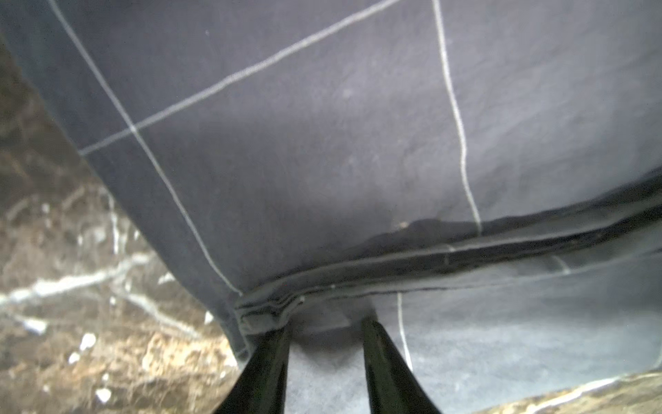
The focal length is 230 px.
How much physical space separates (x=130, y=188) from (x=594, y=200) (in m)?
0.160

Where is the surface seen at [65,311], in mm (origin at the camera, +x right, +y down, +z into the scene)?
(-106, 41, 93)

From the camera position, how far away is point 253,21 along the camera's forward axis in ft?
0.212

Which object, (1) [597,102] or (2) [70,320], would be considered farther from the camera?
(2) [70,320]

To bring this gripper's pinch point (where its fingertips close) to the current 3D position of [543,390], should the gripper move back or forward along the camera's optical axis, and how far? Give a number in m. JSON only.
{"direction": "forward", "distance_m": 0.019}

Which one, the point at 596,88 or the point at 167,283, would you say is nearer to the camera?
the point at 596,88

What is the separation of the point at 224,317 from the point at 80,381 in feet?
0.251

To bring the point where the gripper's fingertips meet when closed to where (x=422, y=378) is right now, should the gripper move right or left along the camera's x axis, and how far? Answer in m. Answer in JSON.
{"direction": "right", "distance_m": 0.045}

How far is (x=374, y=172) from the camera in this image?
0.079 meters

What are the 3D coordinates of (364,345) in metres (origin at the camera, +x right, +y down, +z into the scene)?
(0.014, 0.051, 0.088)

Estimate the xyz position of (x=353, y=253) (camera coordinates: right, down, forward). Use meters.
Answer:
(0.010, 0.018, 0.089)

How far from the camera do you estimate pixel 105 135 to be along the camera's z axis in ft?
0.241

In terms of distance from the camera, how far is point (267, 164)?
0.257 feet

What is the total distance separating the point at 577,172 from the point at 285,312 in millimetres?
111

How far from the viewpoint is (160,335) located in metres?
0.099

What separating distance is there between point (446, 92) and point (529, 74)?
2.4cm

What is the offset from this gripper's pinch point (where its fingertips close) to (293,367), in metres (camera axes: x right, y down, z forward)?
(-0.014, 0.016, 0.004)

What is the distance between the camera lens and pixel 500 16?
6.3 cm

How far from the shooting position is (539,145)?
73mm

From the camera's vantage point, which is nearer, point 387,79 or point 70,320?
point 387,79

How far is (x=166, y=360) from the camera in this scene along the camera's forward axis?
0.104 meters

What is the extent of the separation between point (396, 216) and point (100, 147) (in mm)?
102

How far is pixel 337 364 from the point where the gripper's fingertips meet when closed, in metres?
0.018

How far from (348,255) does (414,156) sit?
0.042 meters

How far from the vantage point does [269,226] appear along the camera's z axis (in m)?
0.085
